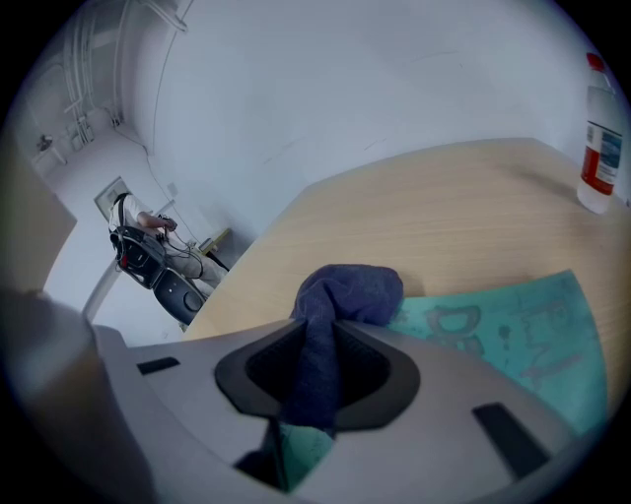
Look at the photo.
(1) Would you say point (x=397, y=142) lies more than 1.1 metres from where the camera is? (yes/no)
Solution: No
(2) Which one's nearer, point (x=361, y=290) or point (x=289, y=127)?
Solution: Point (x=361, y=290)
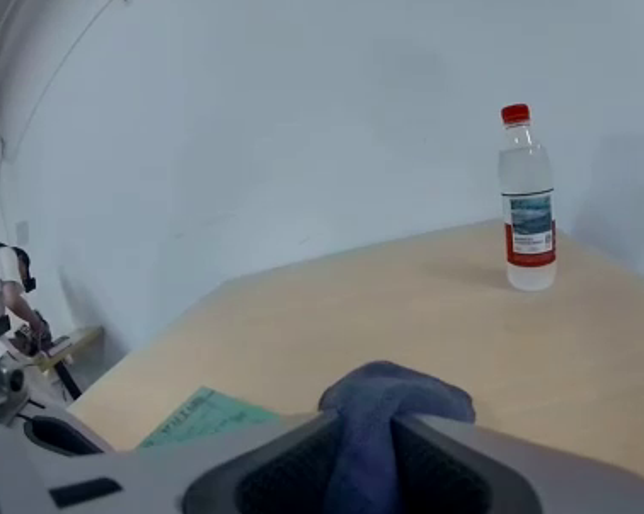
(3) Would you say point (x=193, y=79) lies more than 0.42 metres from where the camera is? (yes/no)
Solution: Yes
(4) Which one's nearer, point (x=150, y=123) or point (x=459, y=228)?
Solution: Point (x=459, y=228)
